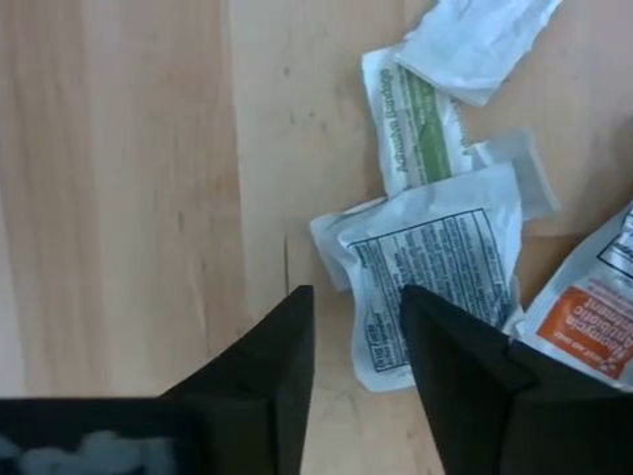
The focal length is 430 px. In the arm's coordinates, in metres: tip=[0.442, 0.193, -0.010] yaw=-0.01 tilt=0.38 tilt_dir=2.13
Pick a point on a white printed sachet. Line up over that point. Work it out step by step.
White printed sachet: pixel (438, 251)
Where the gripper would land: (370, 311)
Offset right in the picture: about 0.017 m
Offset up in the picture: about 0.016 m
Picture right, in the arm's axes = (cos(yaw), sin(yaw)) = (cos(-0.01), sin(-0.01)) = (1.000, -0.010)
Picture up, in the arm's axes = (-sin(yaw), cos(yaw)) = (0.010, 1.000)
Move = offset right * picture right + offset up * picture up = 0.017 * (1.000, -0.010) + 0.016 * (0.010, 1.000) = (0.017, 0.016) m
Goal = tip + move = (0.442, 0.193) + (0.017, 0.016) = (0.459, 0.209) m
Distance to move = sqrt(0.017^2 + 0.016^2) = 0.023 m
Lined up already (within 0.02 m)? 0.023 >= 0.02, so no
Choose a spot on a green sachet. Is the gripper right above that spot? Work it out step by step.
Green sachet: pixel (412, 126)
Where the gripper would land: (370, 311)
Offset right in the picture: about 0.011 m
Offset up in the picture: about 0.045 m
Picture right, in the arm's axes = (cos(yaw), sin(yaw)) = (cos(-0.01), sin(-0.01)) = (1.000, -0.010)
Picture up, in the arm's axes = (-sin(yaw), cos(yaw)) = (0.010, 1.000)
Move = offset right * picture right + offset up * picture up = 0.011 * (1.000, -0.010) + 0.045 * (0.010, 1.000) = (0.011, 0.045) m
Goal = tip + move = (0.442, 0.193) + (0.011, 0.045) = (0.453, 0.238) m
Distance to move = sqrt(0.011^2 + 0.045^2) = 0.046 m
Lined up (within 0.02 m)? 0.046 >= 0.02, so no
